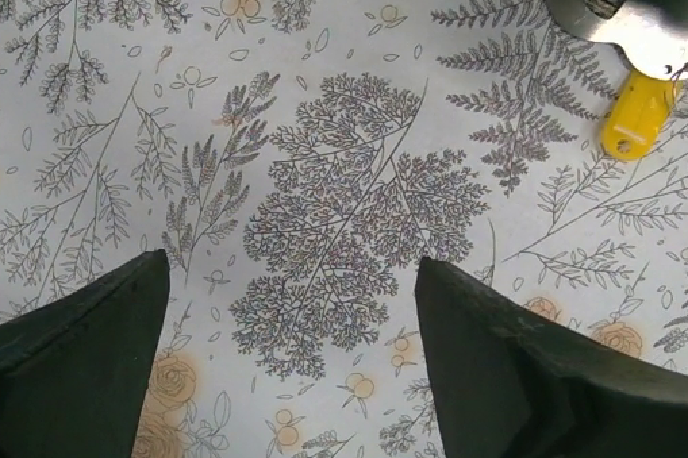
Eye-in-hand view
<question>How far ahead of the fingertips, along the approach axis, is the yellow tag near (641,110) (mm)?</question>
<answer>114 millimeters</answer>
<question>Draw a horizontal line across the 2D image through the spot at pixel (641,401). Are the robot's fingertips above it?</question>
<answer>yes</answer>
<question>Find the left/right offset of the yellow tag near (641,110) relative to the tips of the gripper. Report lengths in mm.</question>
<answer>155 millimeters right</answer>
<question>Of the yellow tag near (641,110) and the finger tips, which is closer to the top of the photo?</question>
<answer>the yellow tag near (641,110)</answer>
